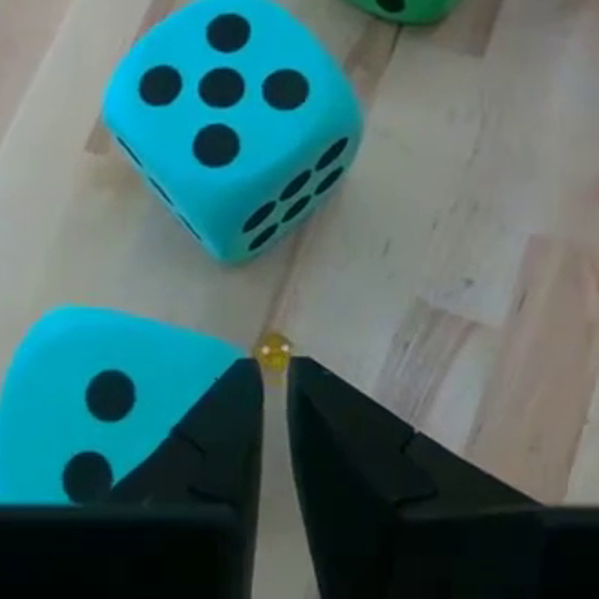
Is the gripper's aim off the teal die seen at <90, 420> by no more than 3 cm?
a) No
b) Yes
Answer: a) No
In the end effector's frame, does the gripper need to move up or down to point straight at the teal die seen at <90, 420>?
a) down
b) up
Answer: a) down
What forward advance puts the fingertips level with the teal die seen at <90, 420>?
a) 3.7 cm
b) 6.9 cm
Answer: b) 6.9 cm
